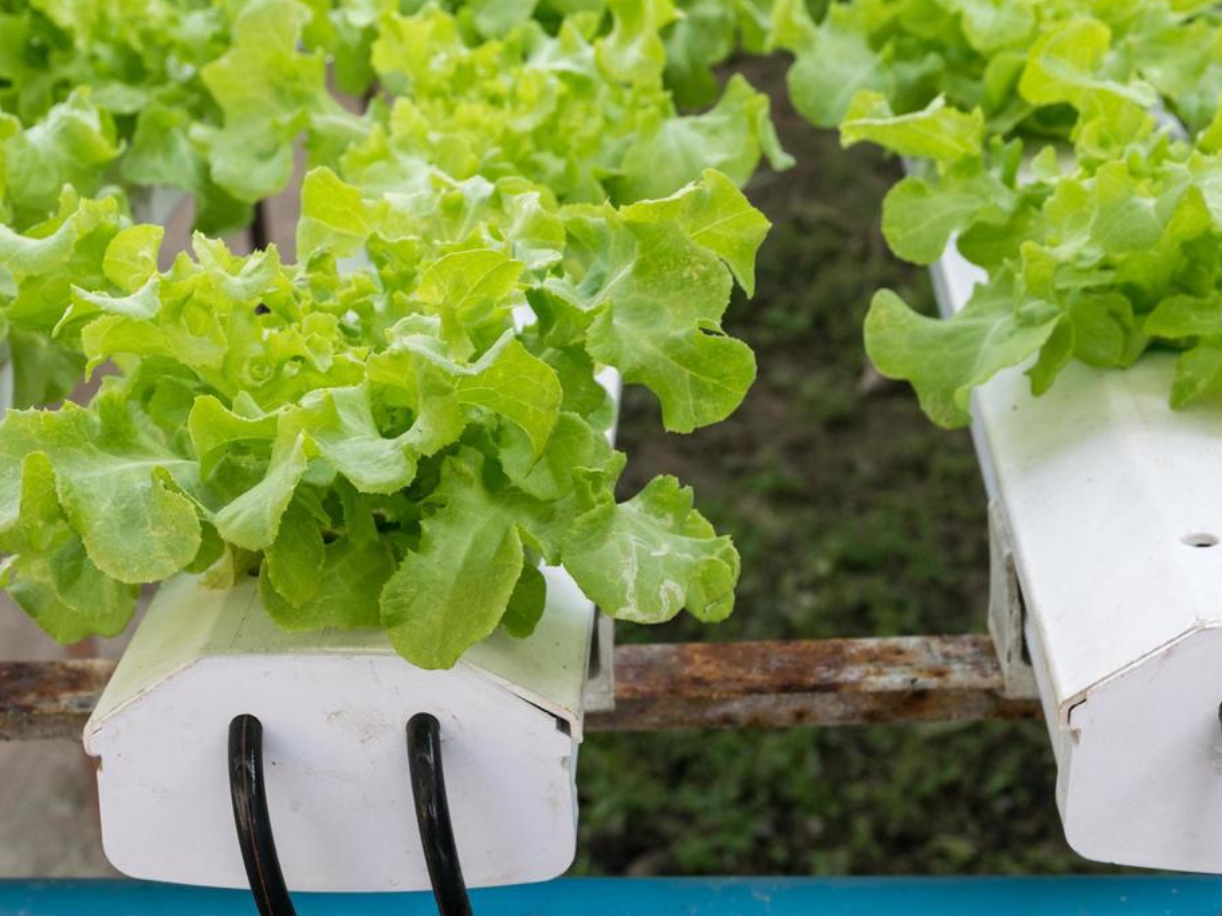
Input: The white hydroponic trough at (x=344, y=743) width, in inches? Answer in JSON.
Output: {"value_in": 4.9}
